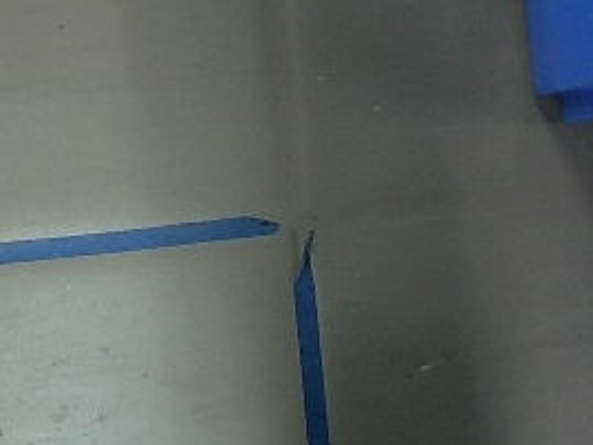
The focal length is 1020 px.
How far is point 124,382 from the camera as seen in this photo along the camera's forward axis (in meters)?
0.470

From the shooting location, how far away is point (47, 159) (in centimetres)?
46.5

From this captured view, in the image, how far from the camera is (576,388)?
485mm

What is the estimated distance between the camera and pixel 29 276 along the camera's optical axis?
0.465 m

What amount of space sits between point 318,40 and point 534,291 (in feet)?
0.494

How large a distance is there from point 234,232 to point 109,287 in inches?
2.52

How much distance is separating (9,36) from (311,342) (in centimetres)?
19.9

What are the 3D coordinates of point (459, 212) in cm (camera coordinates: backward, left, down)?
(-47.9, -7.3, -0.4)

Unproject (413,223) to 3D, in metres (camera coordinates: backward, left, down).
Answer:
(-0.478, -0.052, 0.001)

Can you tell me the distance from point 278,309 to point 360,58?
12.0 centimetres

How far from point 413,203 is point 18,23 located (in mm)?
199

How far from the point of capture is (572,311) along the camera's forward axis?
48.4 centimetres

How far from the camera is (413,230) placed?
0.478m

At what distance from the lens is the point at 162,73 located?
0.468 m

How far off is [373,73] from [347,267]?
0.089 metres

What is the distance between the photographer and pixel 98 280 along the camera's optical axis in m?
0.468

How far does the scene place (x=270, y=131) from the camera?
0.472m

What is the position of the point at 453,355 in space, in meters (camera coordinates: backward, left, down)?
(-0.481, -0.071, 0.061)
